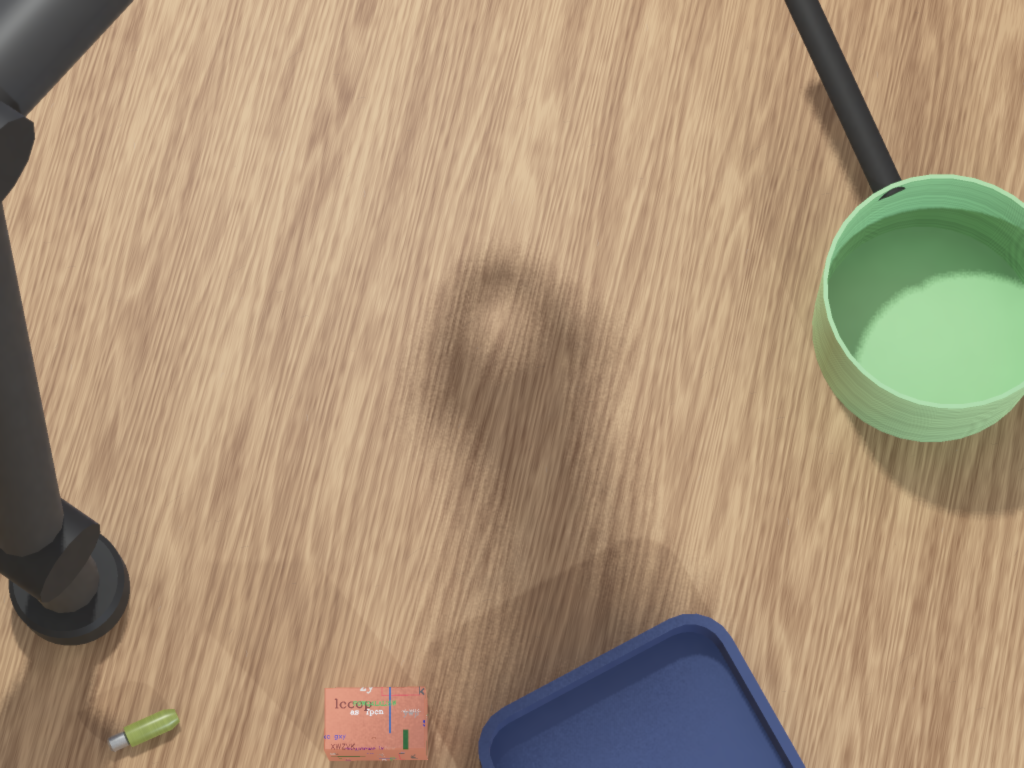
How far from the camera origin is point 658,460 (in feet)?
6.032

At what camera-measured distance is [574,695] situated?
1.787 metres

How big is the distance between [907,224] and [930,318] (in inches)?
2.81

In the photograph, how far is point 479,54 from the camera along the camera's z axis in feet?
6.328

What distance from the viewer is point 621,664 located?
1793 millimetres

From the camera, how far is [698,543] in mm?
1821

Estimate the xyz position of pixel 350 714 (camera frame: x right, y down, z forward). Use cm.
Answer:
(-10.9, 22.2, 173.7)

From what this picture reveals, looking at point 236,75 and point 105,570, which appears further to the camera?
point 236,75

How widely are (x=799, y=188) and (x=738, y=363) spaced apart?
143 millimetres

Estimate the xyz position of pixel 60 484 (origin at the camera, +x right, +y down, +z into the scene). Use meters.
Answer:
(-0.321, 0.071, 1.835)

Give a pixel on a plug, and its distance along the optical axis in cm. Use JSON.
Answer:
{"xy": [144, 729], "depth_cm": 177.0}

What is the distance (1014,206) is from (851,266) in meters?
0.134

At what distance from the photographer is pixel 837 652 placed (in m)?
1.798

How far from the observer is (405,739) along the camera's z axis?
173.2cm

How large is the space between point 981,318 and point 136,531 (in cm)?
62.4

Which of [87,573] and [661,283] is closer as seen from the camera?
[87,573]

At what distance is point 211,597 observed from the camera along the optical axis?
5.943 ft
